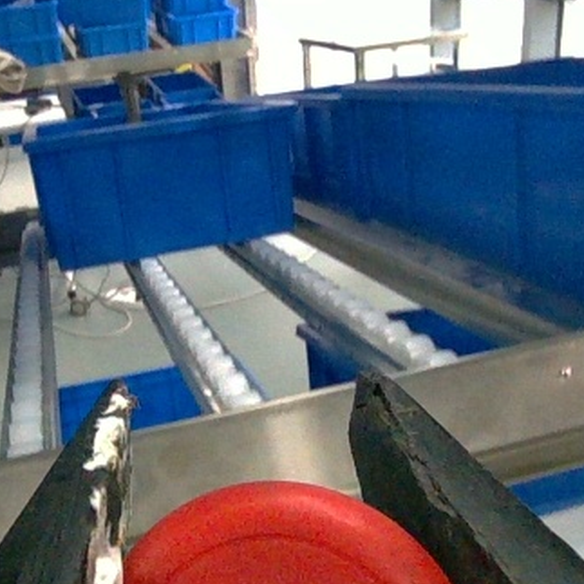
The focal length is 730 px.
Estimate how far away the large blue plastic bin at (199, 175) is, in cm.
93.8
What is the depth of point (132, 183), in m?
0.921
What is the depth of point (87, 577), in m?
0.065
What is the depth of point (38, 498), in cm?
7.1
